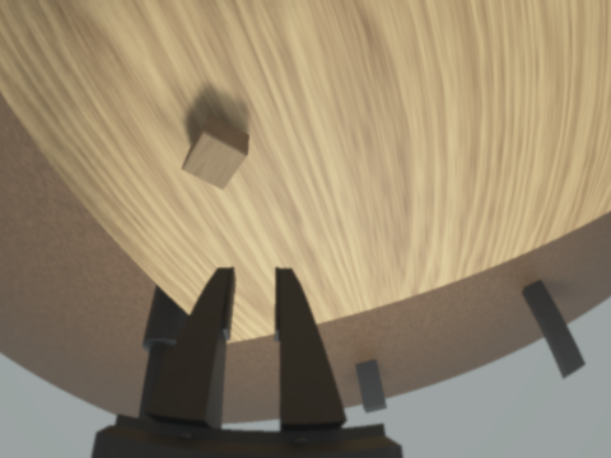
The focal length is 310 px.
> What's the distance between the surface at (457, 159) and the cube seen at (217, 152)? Roughly is fine.
23 centimetres
> How much distance lies between the surface at (476, 309) and the surface at (183, 419), point to point? Roughly is fine.
280 centimetres
> Does the cube seen at (217, 152) appear deeper in the image than the surface at (527, 210)? True or false?
False
> Between the surface at (183, 419) and the surface at (340, 261), what's closest to the camera?
The surface at (183, 419)
> How much further away from here is the surface at (10, 225) than the surface at (457, 159)? Roughly is fine.
89 centimetres
> depth check: the surface at (476, 309) vs the surface at (155, 36), which is farther
The surface at (476, 309)
> What's the straight distance from the surface at (10, 225) over to the surface at (155, 36)? Roughly is fine.
187 centimetres
